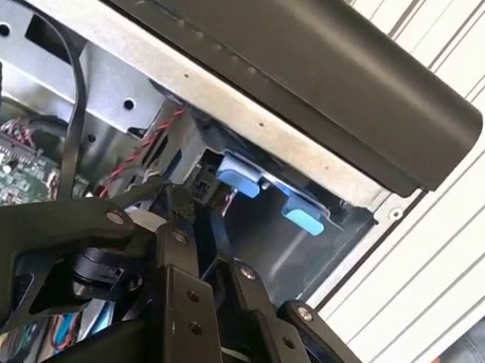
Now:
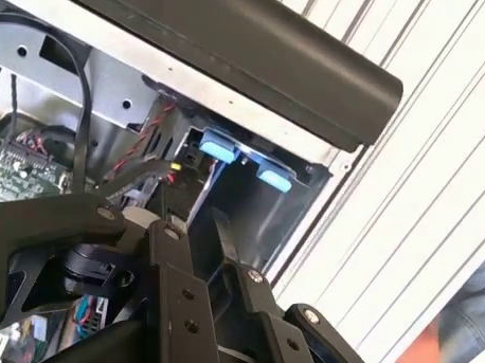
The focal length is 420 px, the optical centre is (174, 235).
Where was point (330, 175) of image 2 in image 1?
[375, 221]
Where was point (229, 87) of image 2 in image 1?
[262, 106]
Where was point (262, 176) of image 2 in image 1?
[289, 214]
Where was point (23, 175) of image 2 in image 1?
[7, 169]
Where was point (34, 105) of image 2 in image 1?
[22, 90]
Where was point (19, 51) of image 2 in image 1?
[0, 29]
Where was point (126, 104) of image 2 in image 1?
[128, 104]
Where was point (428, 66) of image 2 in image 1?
[477, 79]
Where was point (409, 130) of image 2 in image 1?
hidden
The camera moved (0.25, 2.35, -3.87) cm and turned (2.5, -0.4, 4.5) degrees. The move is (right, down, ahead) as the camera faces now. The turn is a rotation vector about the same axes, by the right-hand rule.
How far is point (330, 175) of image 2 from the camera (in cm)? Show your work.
In image 1: (375, 221)
Lens distortion: small
With the camera's turn undone = (375, 221) rotated by (-2.5, 0.4, -4.5) degrees = (377, 223)
Parallax in y = 223 − 175 = 48 px
Pixels from centre = 223 − 235 = -12 px
Depth = (focal length × move down − pixels from centre × move ahead) / parallax = (420 × 2.35 − (-12) × (-3.87)) / 48 = (987 − 46.44) / 48 = 940.56 / 48 = 19.6 cm
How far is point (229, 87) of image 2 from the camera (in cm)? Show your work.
In image 1: (262, 106)
Lens distortion: small
With the camera's turn undone = (262, 106) rotated by (-2.5, 0.4, -4.5) degrees = (254, 119)
Parallax in y = 119 − 87 = 32 px
Pixels from centre = 119 − 235 = -116 px
Depth = (focal length × move down − pixels from centre × move ahead) / parallax = (420 × 2.35 − (-116) × (-3.87)) / 32 = (987 − 448.92) / 32 = 538.08 / 32 = 16.8 cm
